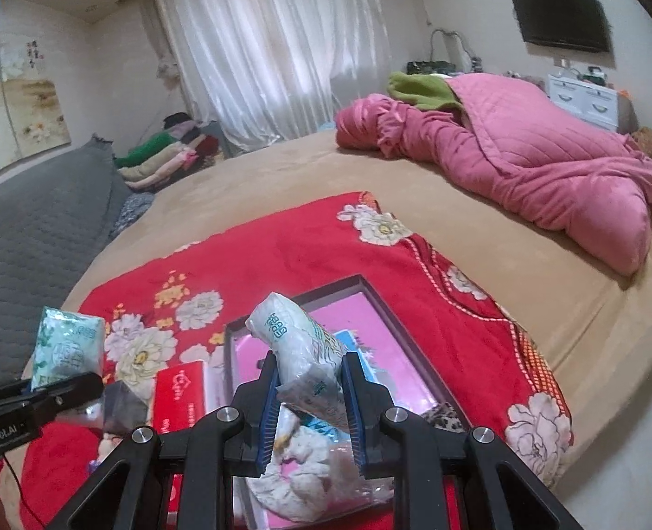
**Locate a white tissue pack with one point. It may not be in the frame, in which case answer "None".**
(298, 339)

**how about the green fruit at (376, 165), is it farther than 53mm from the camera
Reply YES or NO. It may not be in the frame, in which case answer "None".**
None

